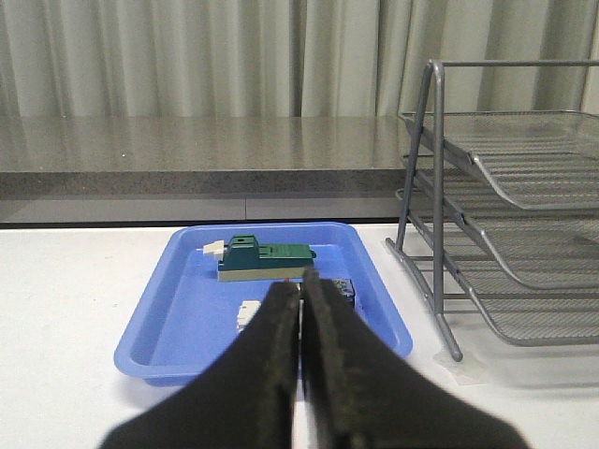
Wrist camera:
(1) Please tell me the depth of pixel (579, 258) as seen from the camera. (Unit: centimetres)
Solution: 59.5
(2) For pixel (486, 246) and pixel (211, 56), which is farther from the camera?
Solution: pixel (211, 56)
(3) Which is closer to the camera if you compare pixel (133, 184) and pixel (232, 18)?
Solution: pixel (133, 184)
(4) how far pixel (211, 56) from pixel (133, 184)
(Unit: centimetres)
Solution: 64.7
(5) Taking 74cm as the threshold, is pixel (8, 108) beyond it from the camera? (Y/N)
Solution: Y
